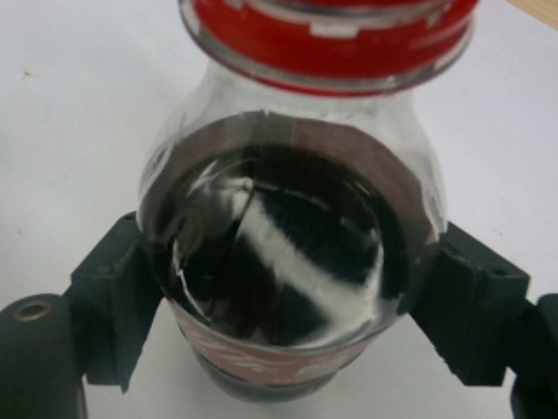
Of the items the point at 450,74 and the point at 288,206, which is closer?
the point at 288,206

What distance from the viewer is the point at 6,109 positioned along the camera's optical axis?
23.5 cm

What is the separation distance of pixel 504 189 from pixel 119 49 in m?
0.286

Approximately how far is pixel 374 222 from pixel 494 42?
1.117 ft

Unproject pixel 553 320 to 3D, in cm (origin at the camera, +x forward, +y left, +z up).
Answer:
(6.5, -4.4, -1.8)

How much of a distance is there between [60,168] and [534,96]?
341mm

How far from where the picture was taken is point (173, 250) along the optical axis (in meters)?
0.072

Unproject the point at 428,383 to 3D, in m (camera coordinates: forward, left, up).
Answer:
(0.185, -0.070, -0.082)

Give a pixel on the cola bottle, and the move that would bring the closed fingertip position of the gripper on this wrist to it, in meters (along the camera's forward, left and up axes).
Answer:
(290, 254), offset (-0.044, -0.004, 0.001)

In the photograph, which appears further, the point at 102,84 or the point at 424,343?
the point at 102,84

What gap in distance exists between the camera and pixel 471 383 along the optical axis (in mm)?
80

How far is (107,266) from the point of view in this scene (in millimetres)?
69

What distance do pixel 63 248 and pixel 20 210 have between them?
0.124ft

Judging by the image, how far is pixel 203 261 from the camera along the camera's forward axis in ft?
0.227

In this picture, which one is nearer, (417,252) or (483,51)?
(417,252)

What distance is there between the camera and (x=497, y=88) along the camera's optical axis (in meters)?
0.304

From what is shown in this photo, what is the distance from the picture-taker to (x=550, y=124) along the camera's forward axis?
289mm

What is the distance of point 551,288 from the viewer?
219 millimetres
